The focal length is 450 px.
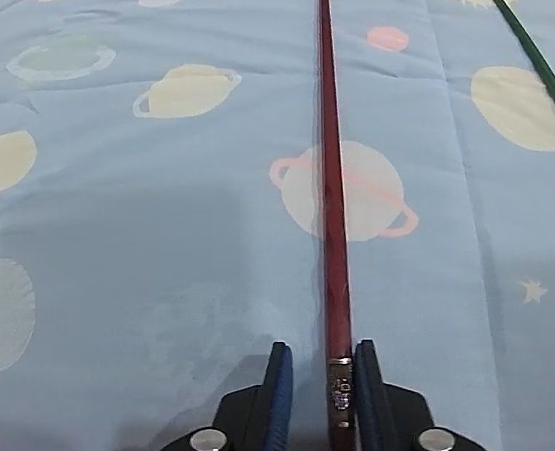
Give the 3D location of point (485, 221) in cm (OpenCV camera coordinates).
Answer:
(7.2, -0.2, 14.4)

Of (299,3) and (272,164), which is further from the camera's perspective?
(299,3)

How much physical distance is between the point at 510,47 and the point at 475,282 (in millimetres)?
130

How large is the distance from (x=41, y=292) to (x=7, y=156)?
0.075 metres

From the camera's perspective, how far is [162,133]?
0.174m

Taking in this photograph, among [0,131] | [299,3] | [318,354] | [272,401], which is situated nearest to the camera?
[272,401]

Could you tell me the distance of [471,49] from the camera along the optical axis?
0.188 m

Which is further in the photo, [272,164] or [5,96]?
[5,96]

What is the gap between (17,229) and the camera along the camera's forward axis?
0.158 m

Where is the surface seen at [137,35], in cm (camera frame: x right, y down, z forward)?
(-7.3, -9.6, 20.8)

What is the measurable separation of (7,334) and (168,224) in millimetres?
73

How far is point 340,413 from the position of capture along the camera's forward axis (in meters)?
0.116

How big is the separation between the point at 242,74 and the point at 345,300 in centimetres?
10.9

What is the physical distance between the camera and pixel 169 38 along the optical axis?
204 mm

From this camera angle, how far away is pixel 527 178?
152mm

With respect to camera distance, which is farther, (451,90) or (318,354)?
(451,90)

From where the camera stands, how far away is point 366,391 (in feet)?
0.316

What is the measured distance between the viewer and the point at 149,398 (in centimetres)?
12.5

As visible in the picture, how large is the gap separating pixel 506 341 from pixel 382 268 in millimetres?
47

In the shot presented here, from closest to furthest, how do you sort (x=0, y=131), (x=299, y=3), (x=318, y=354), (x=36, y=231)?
(x=318, y=354)
(x=36, y=231)
(x=0, y=131)
(x=299, y=3)

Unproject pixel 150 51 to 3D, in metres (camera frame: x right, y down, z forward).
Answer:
(-0.063, -0.084, 0.200)

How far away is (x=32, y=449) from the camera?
118 mm

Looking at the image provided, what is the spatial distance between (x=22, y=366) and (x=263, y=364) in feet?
0.279
